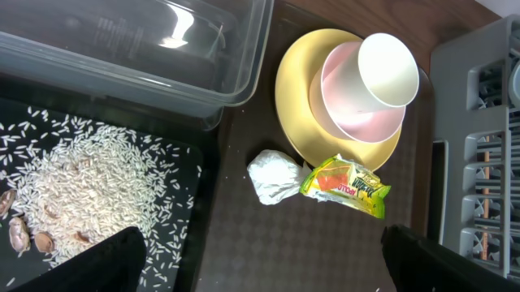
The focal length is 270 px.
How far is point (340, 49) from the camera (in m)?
0.291
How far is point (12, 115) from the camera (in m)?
0.220
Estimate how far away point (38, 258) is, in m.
0.212
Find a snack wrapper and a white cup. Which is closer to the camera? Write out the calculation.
Snack wrapper: pixel (340, 182), depth ≈ 28.8 cm
White cup: pixel (370, 84), depth ≈ 26.1 cm
Comparison: 26.1 < 28.8
Closer to the camera: white cup
